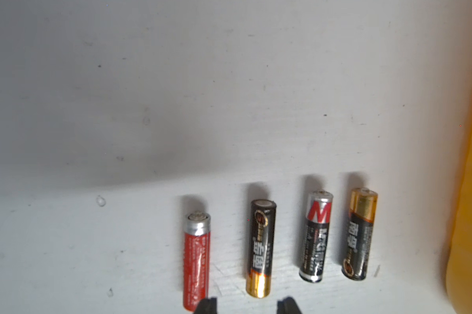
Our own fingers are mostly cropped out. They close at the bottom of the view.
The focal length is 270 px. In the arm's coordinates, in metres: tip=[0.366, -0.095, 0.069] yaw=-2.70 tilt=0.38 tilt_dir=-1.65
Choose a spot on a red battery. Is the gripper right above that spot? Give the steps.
Red battery: pixel (196, 258)
Spot straight below the gripper: (229, 239)
Gap right in the picture ≈ -0.018 m
Gap up in the picture ≈ -0.004 m
Picture right, in the arm's axes = (cos(yaw), sin(yaw)) = (cos(-2.70), sin(-2.70)) = (-0.904, -0.427)
Picture up, in the arm's axes = (-sin(yaw), cos(yaw)) = (0.427, -0.904)
Move = gap right × picture right + gap up × picture up = -0.018 × (-0.904, -0.427) + (-0.004) × (0.427, -0.904) = (0.015, 0.011) m
Target = tip + move = (0.366, -0.095) + (0.015, 0.011) = (0.381, -0.084) m
Distance to move = √(0.015² + 0.011²) = 0.019 m
Lined up (within 0.02 m)? 0.019 < 0.02, so yes
